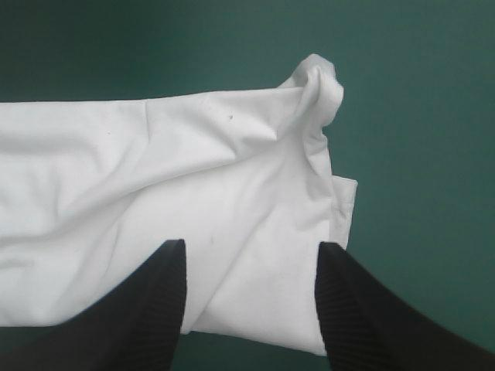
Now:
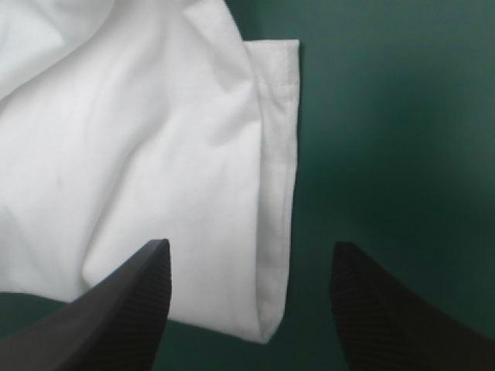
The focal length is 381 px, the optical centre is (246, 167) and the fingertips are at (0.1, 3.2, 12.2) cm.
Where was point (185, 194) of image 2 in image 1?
[281, 259]
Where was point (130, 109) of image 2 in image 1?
[262, 202]
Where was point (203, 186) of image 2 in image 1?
[292, 255]
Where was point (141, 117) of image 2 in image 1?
[265, 208]
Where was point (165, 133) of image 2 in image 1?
[270, 219]
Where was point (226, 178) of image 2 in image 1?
[308, 251]
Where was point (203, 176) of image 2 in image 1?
[293, 249]
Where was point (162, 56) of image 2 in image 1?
[279, 174]
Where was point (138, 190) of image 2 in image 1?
[256, 253]
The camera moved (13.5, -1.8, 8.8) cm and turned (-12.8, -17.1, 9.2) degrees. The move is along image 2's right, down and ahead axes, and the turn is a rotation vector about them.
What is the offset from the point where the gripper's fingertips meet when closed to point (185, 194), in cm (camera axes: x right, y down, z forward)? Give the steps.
Match in image 1: (281, 259)
Lens distortion: small
Without the rotation = (281, 259) rotated by (12.8, 17.1, -9.2) degrees = (408, 159)
Disparity in x = 408 - 185 = 223 px
Pixels from centre = 408 - 246 = 162 px
Depth = (focal length * move right - pixels from centre * move ahead) / disparity = (381 * 13.5 - 162 * 8.8) / 223 = (5143.5 - 1425.6) / 223 = 3717.9 / 223 = 16.7 cm
Right of the camera = (x - centre x) * depth / focal length = (185 - 246) * 16.7 / 381 = -2.7 cm
Down from the camera = (y - centre y) * depth / focal length = (194 - 167) * 16.7 / 381 = 1.2 cm
Offset = (right, down, depth) - fingertips = (-2.7, 1.2, 16.7) - (0.1, 3.2, 12.2) = (-2.8, -2.0, 4.5) cm
Between the fingers? no
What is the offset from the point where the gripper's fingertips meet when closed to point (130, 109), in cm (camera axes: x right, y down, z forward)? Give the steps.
Match in image 1: (262, 202)
Lens distortion: small
Without the rotation = (262, 202) rotated by (12.8, 17.1, -9.2) degrees = (380, 103)
Disparity in x = 380 - 130 = 250 px
Pixels from centre = 380 - 246 = 134 px
Depth = (focal length * move right - pixels from centre * move ahead) / disparity = (381 * 13.5 - 134 * 8.8) / 250 = (5143.5 - 1179.2) / 250 = 3964.3 / 250 = 15.9 cm
Right of the camera = (x - centre x) * depth / focal length = (130 - 246) * 15.9 / 381 = -4.8 cm
Down from the camera = (y - centre y) * depth / focal length = (109 - 167) * 15.9 / 381 = -2.4 cm
Offset = (right, down, depth) - fingertips = (-4.8, -2.4, 15.9) - (0.1, 3.2, 12.2) = (-4.9, -5.6, 3.7) cm
Between the fingers? no
